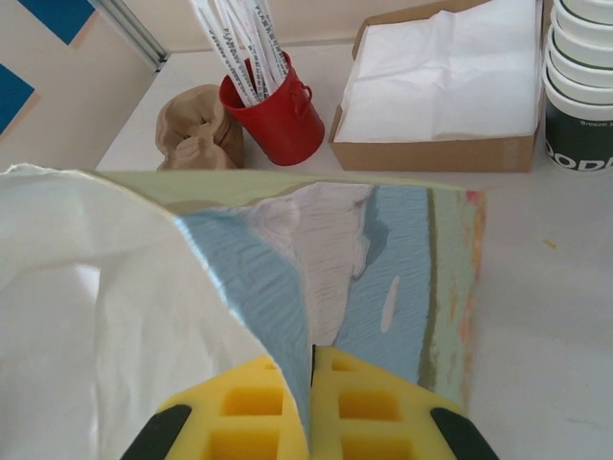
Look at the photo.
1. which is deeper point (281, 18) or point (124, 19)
point (124, 19)
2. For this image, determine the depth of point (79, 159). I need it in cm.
approx. 78.0 centimetres
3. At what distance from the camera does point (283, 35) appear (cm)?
approx. 66.3 centimetres
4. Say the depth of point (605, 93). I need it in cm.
approx. 25.8 centimetres
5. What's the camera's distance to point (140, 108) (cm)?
approx. 75.5 centimetres
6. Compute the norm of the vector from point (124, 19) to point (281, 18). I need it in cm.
approx. 37.3 centimetres
